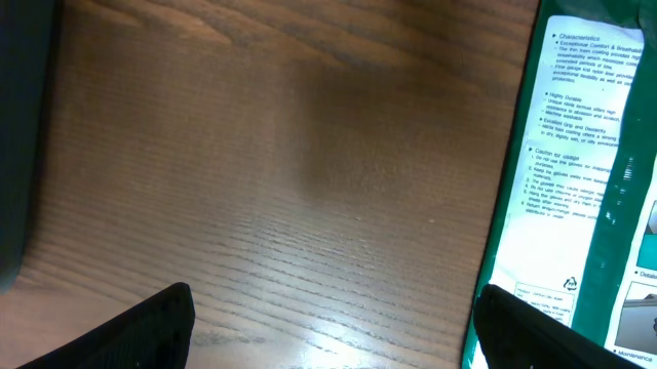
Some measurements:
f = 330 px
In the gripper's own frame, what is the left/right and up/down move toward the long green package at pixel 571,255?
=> right 13.9 cm / down 4.8 cm
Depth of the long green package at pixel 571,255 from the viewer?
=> 19.1 cm
